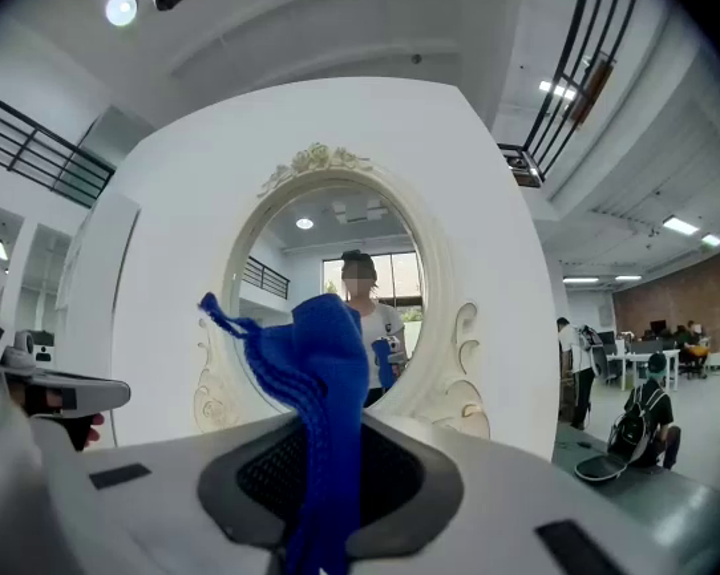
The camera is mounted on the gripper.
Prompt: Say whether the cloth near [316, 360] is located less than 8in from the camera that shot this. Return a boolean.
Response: true

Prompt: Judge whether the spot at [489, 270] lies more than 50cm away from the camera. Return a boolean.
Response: false

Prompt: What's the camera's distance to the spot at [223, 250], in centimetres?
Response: ~44.4cm

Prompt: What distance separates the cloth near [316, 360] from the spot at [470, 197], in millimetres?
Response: ~484mm

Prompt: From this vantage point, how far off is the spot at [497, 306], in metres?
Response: ~0.334m

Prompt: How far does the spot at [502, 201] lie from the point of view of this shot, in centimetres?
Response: ~40.9cm

